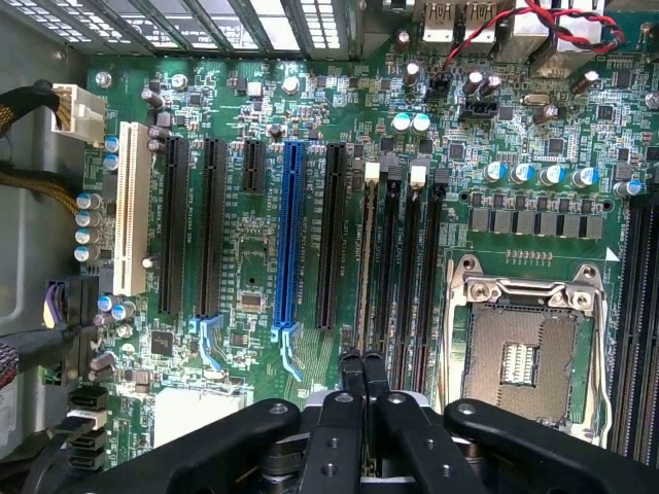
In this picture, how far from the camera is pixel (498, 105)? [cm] Its depth is about 18.4 cm.
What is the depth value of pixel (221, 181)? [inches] That's 8.1 in.
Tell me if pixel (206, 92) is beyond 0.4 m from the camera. No
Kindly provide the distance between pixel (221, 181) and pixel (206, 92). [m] I get 0.047 m.
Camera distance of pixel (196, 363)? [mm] Approximately 214 mm.
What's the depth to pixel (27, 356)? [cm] About 14.9 cm.
